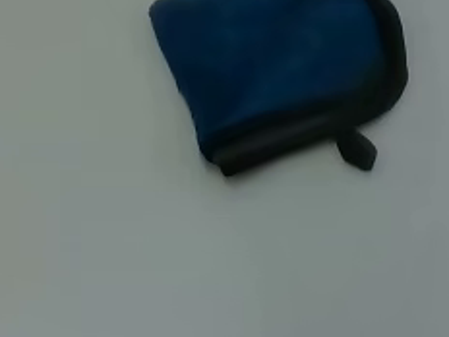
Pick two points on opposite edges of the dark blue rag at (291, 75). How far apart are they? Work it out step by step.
Actual span ≈ 11.1 cm
Opposite edges: (189, 102), (404, 46)
Span in the image = √((404 − 189)² + (102 − 46)²) = 222 px
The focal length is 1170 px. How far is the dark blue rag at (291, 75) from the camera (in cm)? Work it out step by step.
Depth = focal length × actual span / span in the image = 1170 × 11.1 / 222 = 58.5 cm
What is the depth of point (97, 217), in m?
0.549
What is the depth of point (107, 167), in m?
0.564
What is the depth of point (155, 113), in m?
0.580
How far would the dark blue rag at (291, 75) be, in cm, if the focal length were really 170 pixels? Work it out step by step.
Depth = focal length × actual span / span in the image = 170 × 11.1 / 222 = 8.5 cm
